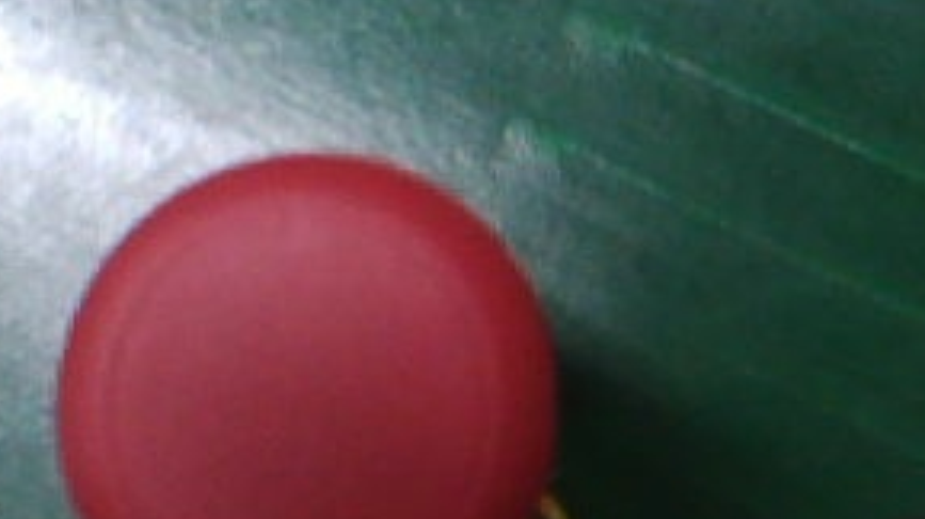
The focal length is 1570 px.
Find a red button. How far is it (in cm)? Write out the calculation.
Pixel: (308, 376)
Endpoints: (59, 410), (555, 410)
Span in the image = 555 - 59 = 496 px
Real span ≈ 4.0 cm
Depth = focal length × real span / span in the image = 1570 × 4.0 / 496 = 12.7 cm
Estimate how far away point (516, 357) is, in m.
0.12
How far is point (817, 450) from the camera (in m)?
0.19
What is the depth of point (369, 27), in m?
0.19
